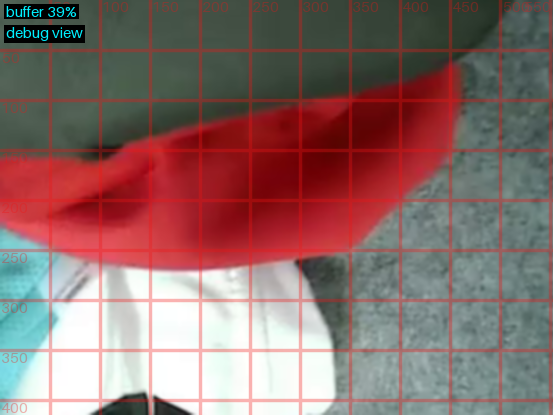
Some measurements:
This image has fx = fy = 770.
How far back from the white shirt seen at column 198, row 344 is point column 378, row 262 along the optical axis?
40 millimetres

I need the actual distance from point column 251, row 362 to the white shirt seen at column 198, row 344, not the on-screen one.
14 millimetres

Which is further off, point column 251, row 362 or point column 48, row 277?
Point column 251, row 362

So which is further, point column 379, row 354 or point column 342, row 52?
Point column 379, row 354

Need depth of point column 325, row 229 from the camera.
174 millimetres

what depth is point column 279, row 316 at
196 millimetres

